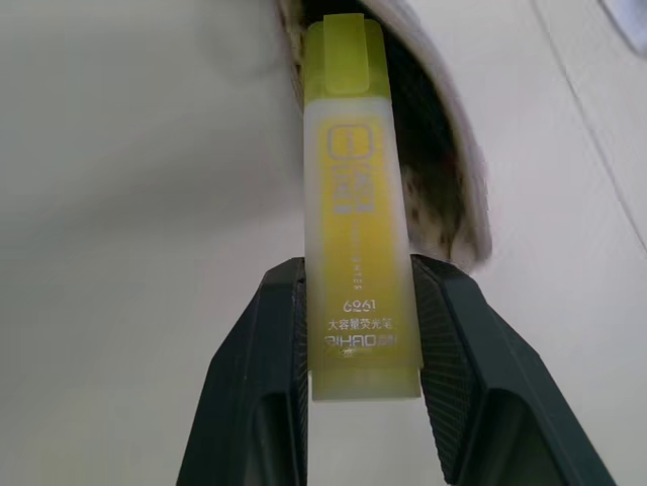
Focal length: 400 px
<question>what depth is the highlighter at pixel (356, 244) at
Roughly is fine.</question>
<answer>9 cm</answer>
<question>From the spot at pixel (441, 320), how far is the spot at pixel (329, 229)? Roughly is fine.</question>
<answer>3 cm</answer>
<question>Which is farther out, the spot at pixel (310, 76) or the spot at pixel (427, 288)?</question>
<answer>The spot at pixel (310, 76)</answer>
<question>Depth to the spot at pixel (436, 261), please. Roughly is fine.</question>
<answer>9 cm</answer>
<question>Can you tell how far the spot at pixel (379, 225) is from the camera? Roughly is fine.</question>
<answer>9 cm</answer>
<question>is the spot at pixel (441, 320) closer than 10 cm to the camera
True or false?</question>
<answer>True</answer>
